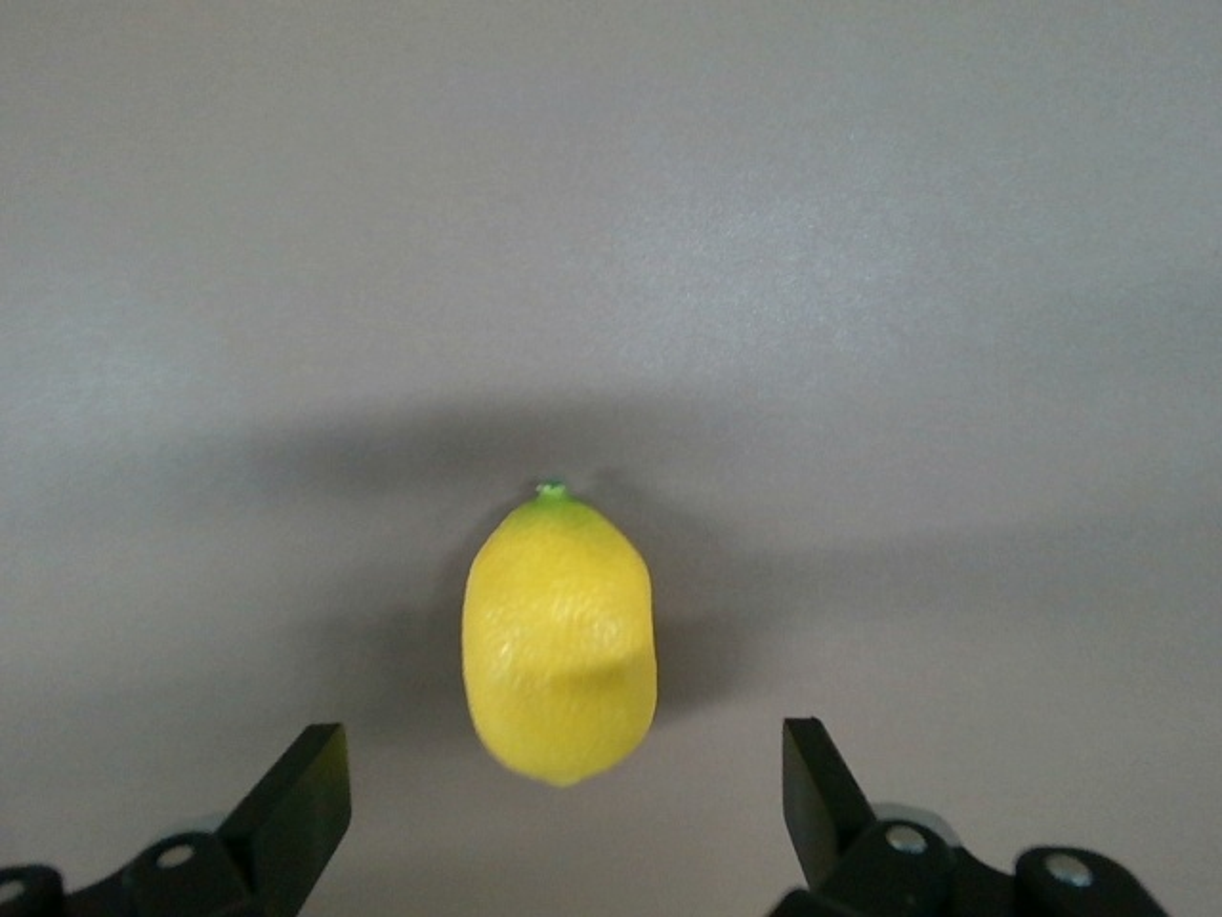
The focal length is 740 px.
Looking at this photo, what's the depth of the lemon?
8.1 inches
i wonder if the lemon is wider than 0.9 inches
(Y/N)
Y
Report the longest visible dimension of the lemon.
3.6 inches
